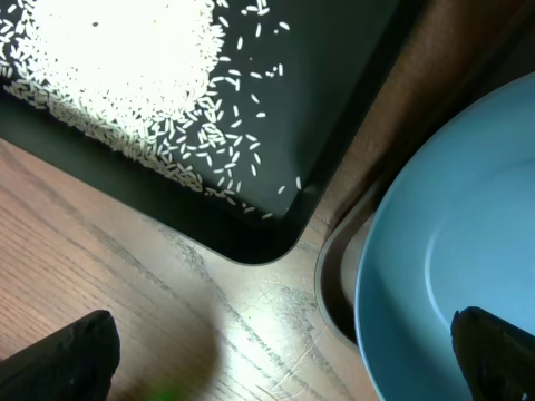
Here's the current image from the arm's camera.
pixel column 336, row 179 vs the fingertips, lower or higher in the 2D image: Higher.
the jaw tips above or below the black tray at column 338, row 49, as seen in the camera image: Below.
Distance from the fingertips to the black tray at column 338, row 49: 14.5cm.
